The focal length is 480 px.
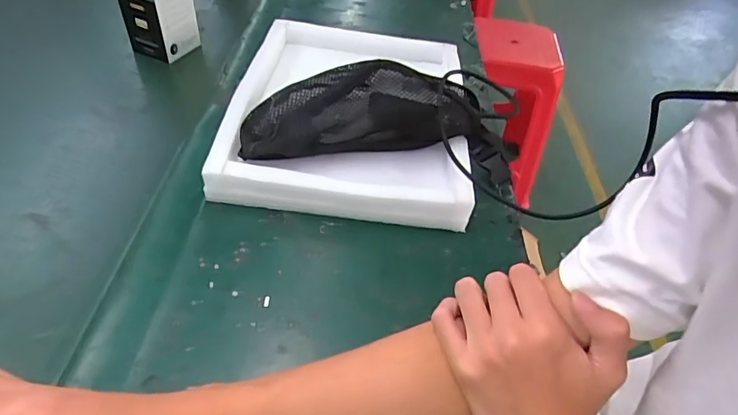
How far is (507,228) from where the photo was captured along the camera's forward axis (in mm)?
544

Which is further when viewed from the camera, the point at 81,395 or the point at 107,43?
the point at 107,43

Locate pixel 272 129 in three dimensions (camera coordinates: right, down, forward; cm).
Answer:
(-11.2, -9.2, 55.7)

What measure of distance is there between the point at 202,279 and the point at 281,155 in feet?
0.54

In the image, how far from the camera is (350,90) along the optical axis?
535 millimetres

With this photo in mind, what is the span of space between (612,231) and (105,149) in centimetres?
57.4

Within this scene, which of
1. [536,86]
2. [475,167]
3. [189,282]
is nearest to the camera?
[189,282]

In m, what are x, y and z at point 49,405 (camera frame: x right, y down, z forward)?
(-0.192, 0.119, 0.287)

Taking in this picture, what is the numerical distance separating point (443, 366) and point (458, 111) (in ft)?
1.01

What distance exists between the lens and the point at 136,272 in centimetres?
45.1

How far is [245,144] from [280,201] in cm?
7.5

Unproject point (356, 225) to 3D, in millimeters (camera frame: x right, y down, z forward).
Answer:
(-14, 20, 524)

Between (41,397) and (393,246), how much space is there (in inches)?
12.83

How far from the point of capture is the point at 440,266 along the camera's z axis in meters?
0.50

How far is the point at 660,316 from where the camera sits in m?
0.30

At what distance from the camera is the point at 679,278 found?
0.28 meters

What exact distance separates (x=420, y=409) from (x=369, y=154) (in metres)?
0.32

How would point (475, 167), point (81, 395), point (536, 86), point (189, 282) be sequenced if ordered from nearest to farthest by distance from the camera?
1. point (81, 395)
2. point (189, 282)
3. point (475, 167)
4. point (536, 86)

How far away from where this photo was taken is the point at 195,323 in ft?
1.39

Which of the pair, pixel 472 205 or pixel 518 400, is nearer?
pixel 518 400

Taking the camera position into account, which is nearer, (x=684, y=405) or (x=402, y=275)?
(x=684, y=405)

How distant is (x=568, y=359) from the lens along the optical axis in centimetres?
30.9

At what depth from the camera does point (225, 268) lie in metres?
0.47
